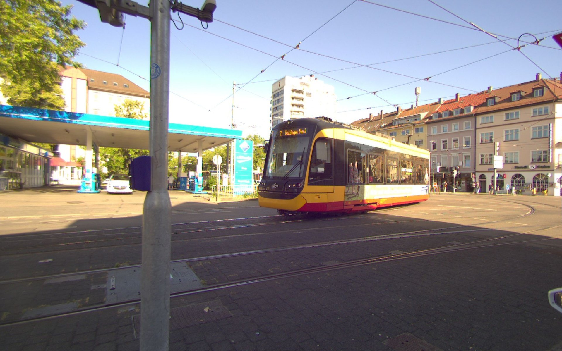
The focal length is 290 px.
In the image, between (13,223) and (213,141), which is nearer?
(13,223)

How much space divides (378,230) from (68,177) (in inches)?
1845

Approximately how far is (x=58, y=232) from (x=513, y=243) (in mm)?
10398

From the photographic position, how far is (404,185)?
15.2 meters

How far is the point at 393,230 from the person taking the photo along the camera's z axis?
7.81 metres

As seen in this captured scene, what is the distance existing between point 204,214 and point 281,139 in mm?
3923

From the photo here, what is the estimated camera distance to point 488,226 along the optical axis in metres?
8.64

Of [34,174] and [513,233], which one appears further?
[34,174]

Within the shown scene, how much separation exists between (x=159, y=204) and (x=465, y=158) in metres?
59.6

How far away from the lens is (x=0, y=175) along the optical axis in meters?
18.6

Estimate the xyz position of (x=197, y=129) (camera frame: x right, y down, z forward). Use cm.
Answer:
(-665, -362, 2242)

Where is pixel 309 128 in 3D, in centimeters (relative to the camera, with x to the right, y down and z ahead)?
(91, -165, 1001)

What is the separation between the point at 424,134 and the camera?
209 ft

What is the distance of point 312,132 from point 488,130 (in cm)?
5688

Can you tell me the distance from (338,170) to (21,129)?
1029 inches

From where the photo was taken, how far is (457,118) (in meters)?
57.7

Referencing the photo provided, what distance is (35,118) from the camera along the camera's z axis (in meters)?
18.3

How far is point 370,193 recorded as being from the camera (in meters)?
12.0

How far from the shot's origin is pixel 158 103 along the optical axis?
1664 mm

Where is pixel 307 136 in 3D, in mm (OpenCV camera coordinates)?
(833, -1364, 9881)

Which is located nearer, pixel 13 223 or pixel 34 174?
pixel 13 223

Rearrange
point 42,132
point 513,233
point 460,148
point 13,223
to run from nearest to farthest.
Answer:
1. point 513,233
2. point 13,223
3. point 42,132
4. point 460,148

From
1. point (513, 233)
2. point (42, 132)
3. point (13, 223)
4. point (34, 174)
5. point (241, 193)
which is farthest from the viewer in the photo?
point (34, 174)
